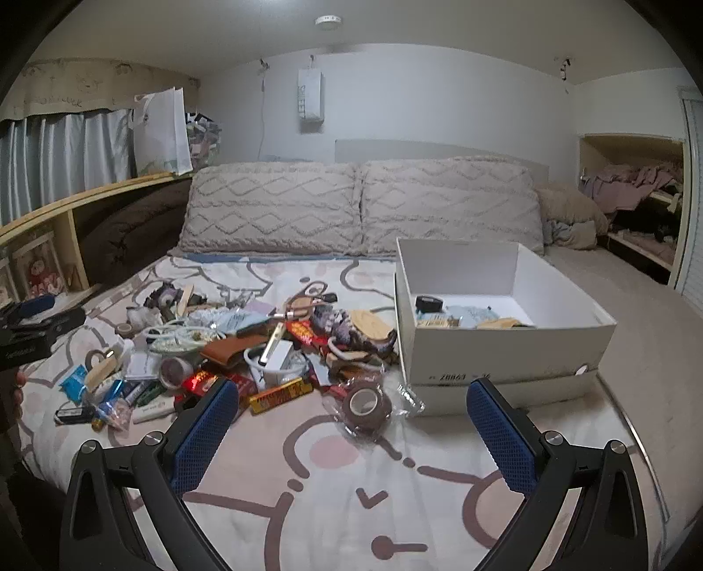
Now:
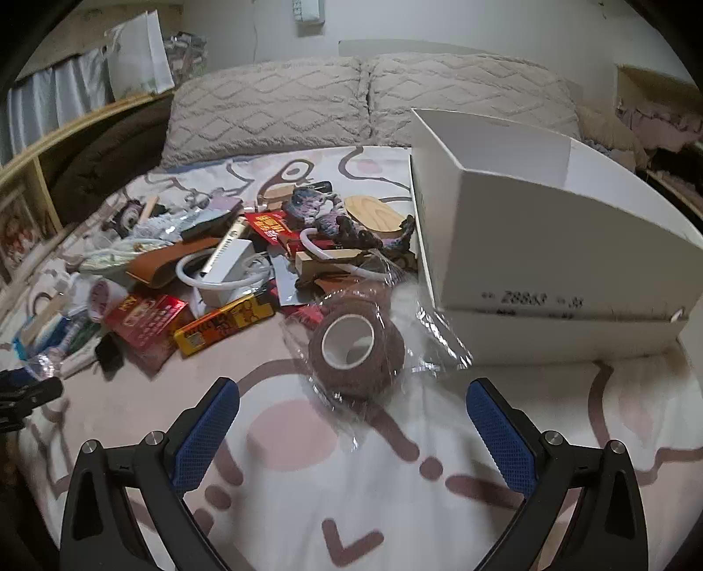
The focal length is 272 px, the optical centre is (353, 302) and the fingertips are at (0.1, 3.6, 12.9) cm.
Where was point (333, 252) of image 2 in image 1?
[349, 354]
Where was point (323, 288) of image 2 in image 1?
[344, 376]
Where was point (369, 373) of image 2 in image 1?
[375, 416]
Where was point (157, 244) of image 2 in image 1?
[210, 333]
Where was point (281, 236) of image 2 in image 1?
[313, 341]
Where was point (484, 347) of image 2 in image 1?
[434, 403]
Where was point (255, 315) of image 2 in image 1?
[302, 390]
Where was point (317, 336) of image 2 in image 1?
[347, 400]
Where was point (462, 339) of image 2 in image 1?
[420, 399]
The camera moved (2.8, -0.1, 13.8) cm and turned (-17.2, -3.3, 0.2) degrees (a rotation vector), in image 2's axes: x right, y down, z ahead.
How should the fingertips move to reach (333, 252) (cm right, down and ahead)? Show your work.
In image 1: (349, 354)
Lens distortion: small
Corrected for the turn = (349, 354) rotated by (17.2, 3.3, -0.2) degrees = (365, 272)
Shift in x = 365 - 333 = 32 px
Pixels from centre = 365 - 353 = 12 px
Depth = (focal length × move right - pixels from centre × move ahead) / shift = (272 × 2.8 - 12 × 13.8) / 32 = (761.6 - 165.6) / 32 = 596 / 32 = 18.6 cm
Right of the camera = (x - centre x) × depth / focal length = (333 - 353) × 18.6 / 272 = -1.4 cm
Down from the camera = (y - centre y) × depth / focal length = (252 - 302) × 18.6 / 272 = -3.4 cm
From the fingertips = (right, down, depth) - fingertips = (-1.4, -3.4, 18.6) - (0.1, 3.6, 12.9) = (-1.5, -7.0, 5.7) cm
Between the fingers? no
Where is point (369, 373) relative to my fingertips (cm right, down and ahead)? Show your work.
In image 1: (375, 416)
Lens distortion: too large to triangulate
Depth ≈ 12.0 cm
Right of the camera = (x - centre x) × depth / focal length = (369 - 353) × 12.0 / 272 = 0.7 cm
Down from the camera = (y - centre y) × depth / focal length = (373 - 302) × 12.0 / 272 = 3.1 cm
From the fingertips = (right, down, depth) - fingertips = (0.7, 3.1, 12.0) - (0.1, 3.6, 12.9) = (0.6, -0.5, -0.9) cm
Between the fingers? yes
